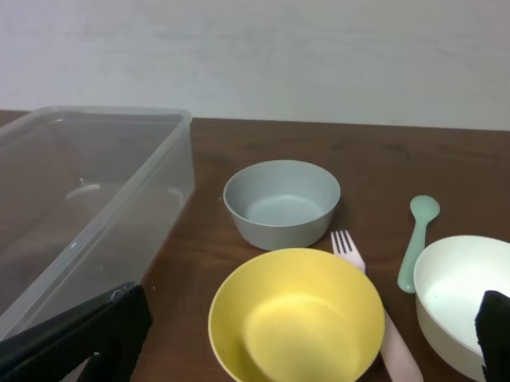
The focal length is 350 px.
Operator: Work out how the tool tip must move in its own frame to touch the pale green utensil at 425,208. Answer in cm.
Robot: 12.9 cm to the right, 10.8 cm down, 27.1 cm forward.
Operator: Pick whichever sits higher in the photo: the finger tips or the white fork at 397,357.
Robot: The finger tips.
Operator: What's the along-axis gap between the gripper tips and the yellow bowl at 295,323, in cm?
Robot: 13.2 cm.
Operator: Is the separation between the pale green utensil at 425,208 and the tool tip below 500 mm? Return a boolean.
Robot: True
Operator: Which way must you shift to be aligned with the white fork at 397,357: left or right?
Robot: Right.
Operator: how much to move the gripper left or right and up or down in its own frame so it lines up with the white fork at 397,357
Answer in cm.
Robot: 6.4 cm to the right, 14.2 cm down.
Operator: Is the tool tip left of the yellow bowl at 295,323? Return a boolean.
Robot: False
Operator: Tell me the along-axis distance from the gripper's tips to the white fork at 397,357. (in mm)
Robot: 104 mm.
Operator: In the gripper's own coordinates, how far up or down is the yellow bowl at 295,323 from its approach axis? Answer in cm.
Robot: 13.8 cm down.
